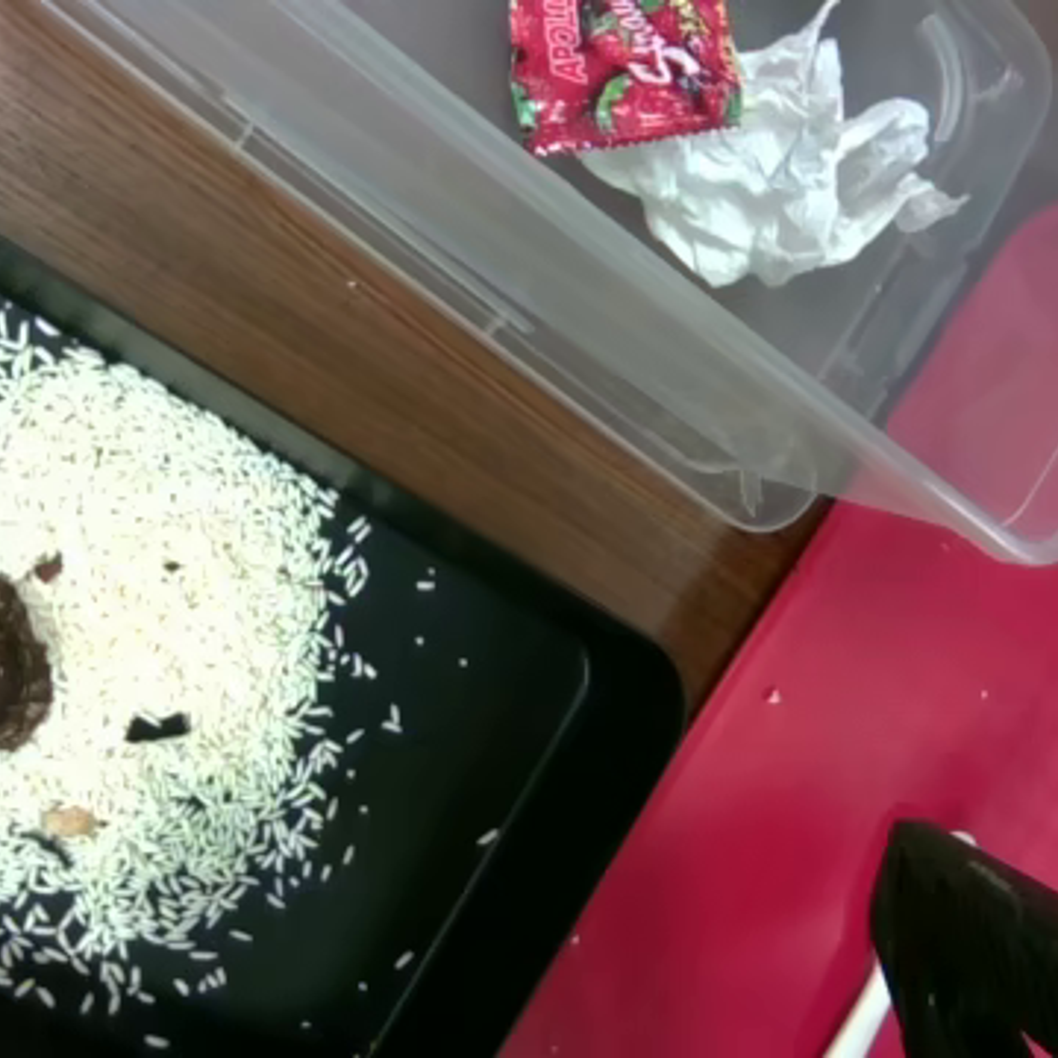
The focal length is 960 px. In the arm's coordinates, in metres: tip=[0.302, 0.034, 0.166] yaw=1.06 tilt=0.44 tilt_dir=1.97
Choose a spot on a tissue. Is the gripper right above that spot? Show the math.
Tissue: pixel (774, 195)
Where the gripper would land: (238, 585)
Gap right in the image ≈ 0.132 m
Gap up in the image ≈ 0.105 m
Image right, in the arm's axes = (cos(yaw), sin(yaw)) = (cos(1.06), sin(1.06)) = (0.489, 0.872)
Image up, in the arm's axes = (-sin(yaw), cos(yaw)) = (-0.872, 0.489)
Move = gap right × image right + gap up × image up = 0.132 × (0.489, 0.872) + 0.105 × (-0.872, 0.489) = (-0.027, 0.166) m
Target = tip + move = (0.302, 0.034) + (-0.027, 0.166) = (0.275, 0.200) m
Length of the move = √((-0.027)² + 0.166²) = 0.168 m
Lined up (within 0.02 m)? 0.168 ≥ 0.02, so no
